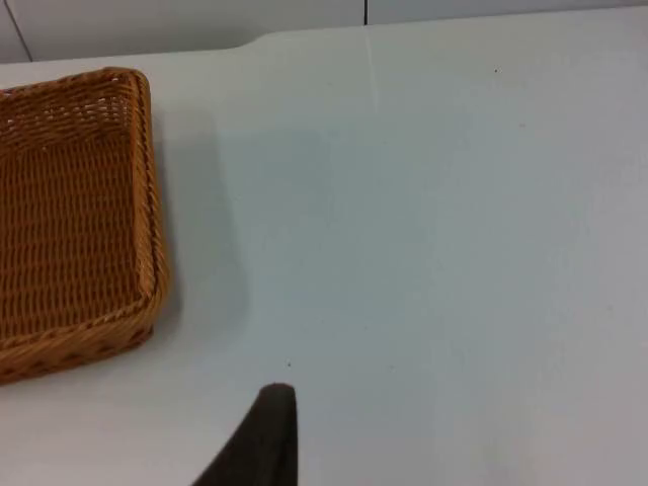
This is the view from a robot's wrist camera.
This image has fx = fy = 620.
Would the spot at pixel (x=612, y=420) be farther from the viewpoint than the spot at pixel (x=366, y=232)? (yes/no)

no

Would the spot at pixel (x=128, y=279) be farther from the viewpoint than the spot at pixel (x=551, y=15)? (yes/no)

no

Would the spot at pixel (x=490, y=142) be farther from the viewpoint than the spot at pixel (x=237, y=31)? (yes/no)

no

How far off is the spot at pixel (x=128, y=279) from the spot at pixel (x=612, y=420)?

0.357 metres

